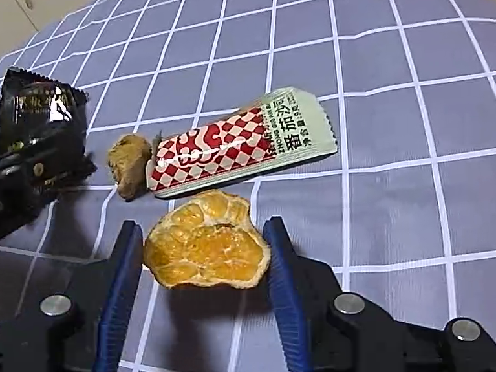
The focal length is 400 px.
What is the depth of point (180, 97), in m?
0.20
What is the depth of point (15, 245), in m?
0.18
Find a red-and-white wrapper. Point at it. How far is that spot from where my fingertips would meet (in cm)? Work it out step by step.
Where the fingertips would meet: at (206, 241), depth ≈ 12.9 cm
Red-and-white wrapper: at (284, 129), depth ≈ 15.4 cm
Ahead = object depth - fingertip depth = 15.4 - 12.9 = 2.5 cm
Right of the fingertips ≈ 3.1 cm
Down from the fingertips ≈ -3.7 cm
Straight-line distance = √(ahead² + right² + down²) = √(2.5² + 3.1² + (-3.7)²) = 5.4 cm
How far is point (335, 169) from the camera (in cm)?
14.0
